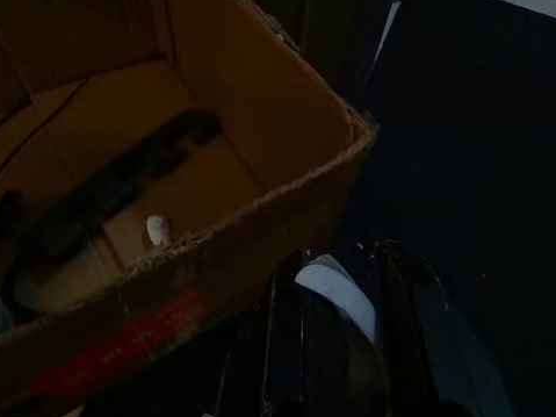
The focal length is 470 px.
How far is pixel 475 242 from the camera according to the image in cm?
80.8

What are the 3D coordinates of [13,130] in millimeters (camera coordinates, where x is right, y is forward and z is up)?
(-222, 409, 66)

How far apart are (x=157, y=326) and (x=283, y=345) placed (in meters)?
0.198

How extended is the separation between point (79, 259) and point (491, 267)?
2.190 feet

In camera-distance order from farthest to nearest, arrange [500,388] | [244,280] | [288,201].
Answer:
[244,280] → [288,201] → [500,388]

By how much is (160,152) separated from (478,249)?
61.1 cm

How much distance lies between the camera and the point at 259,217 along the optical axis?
0.610ft

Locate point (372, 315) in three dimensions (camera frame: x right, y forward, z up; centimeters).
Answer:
(1.7, 8.5, -1.9)

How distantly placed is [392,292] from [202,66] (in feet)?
1.118

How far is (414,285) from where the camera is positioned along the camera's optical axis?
0.260 feet

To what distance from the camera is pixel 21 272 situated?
1.136ft

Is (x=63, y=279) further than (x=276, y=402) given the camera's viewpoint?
Yes

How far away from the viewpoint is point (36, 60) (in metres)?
0.402

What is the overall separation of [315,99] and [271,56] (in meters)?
0.045

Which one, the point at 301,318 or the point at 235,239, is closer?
the point at 301,318

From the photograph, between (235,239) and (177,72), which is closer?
(235,239)

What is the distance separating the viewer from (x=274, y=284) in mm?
86

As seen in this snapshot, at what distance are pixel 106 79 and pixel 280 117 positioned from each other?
0.214m

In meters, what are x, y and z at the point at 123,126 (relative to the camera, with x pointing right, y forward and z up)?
(-0.134, 0.420, 0.072)

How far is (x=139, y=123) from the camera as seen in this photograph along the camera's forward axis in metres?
0.422

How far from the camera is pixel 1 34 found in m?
0.370

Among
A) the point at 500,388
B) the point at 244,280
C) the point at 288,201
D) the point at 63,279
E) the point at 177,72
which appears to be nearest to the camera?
the point at 500,388

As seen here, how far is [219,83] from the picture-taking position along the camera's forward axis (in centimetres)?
37.3
